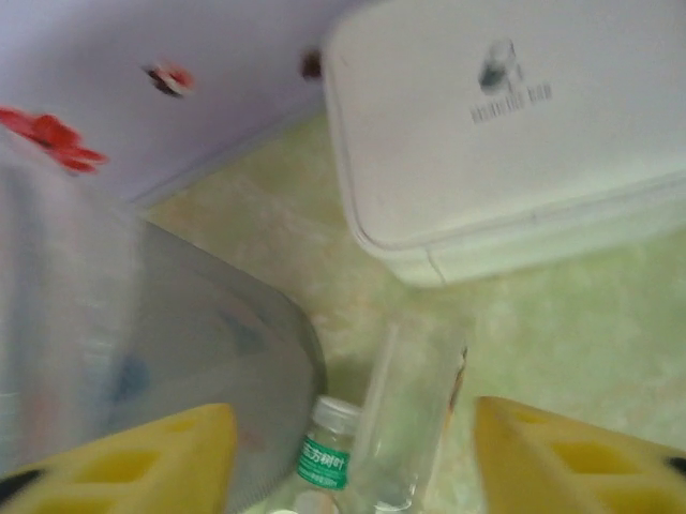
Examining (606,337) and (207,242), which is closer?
(606,337)

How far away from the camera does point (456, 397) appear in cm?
33.0

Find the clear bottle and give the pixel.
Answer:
(412,418)

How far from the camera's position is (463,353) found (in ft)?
1.11

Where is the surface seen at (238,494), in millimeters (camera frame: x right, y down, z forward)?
(-66, 144, 252)

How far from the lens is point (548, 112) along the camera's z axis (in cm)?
27.3

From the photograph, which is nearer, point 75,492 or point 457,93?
point 75,492

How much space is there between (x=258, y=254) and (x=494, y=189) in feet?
0.82

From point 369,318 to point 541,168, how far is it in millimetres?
188

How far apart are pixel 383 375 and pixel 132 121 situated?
36.7cm

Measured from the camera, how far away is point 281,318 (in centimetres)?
32.8

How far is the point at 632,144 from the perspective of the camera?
0.817 ft

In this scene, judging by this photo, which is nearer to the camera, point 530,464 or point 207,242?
point 530,464

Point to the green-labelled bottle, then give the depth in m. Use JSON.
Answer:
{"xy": [326, 455], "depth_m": 0.307}

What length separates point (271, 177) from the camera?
1.495 feet

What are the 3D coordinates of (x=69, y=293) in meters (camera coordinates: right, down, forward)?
(-0.087, 0.011, 0.130)

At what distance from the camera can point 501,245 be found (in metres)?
0.28

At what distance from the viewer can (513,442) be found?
7.2 centimetres

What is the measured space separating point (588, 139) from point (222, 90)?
1.156 ft
